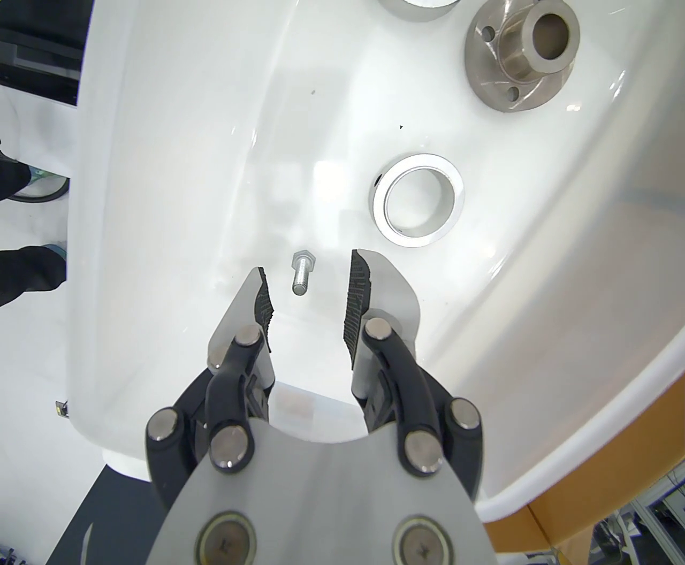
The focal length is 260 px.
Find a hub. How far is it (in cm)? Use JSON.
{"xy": [521, 59], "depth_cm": 9.9}
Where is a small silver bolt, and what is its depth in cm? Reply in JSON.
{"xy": [302, 271], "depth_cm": 15.0}
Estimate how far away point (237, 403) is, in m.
0.07
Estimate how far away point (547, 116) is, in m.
0.13
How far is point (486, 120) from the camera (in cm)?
12.8
